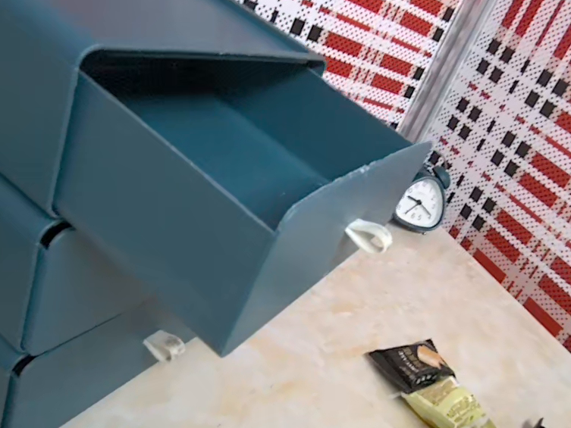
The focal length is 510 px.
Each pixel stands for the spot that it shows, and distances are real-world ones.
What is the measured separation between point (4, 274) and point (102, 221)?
0.066 meters

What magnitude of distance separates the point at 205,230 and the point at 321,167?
0.185 metres

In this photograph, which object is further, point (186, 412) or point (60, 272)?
point (186, 412)

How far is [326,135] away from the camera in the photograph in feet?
1.162

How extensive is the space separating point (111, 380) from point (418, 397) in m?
0.249

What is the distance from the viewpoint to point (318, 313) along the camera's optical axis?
1.673 feet

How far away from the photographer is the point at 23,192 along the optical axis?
0.234 m

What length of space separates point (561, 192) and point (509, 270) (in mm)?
145

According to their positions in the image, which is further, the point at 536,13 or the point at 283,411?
the point at 536,13

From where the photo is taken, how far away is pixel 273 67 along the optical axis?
1.195 ft

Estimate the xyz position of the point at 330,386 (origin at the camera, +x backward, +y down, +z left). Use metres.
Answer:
(-0.437, 0.139, -0.041)

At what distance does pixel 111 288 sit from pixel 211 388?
0.461 feet

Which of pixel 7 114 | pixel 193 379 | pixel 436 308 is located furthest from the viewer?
pixel 436 308

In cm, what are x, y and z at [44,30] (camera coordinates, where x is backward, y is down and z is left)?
(-20.4, -6.3, 8.6)

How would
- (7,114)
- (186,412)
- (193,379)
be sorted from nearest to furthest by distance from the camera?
1. (7,114)
2. (186,412)
3. (193,379)

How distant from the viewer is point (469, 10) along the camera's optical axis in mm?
829

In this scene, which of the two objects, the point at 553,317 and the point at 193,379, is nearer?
the point at 193,379

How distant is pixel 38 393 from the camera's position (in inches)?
11.22

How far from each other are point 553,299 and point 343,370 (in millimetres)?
445

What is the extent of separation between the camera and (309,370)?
0.443 meters

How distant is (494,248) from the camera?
80.6cm

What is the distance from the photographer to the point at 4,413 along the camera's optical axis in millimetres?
281

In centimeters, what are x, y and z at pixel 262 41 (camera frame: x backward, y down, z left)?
(-31.5, -9.7, 1.1)
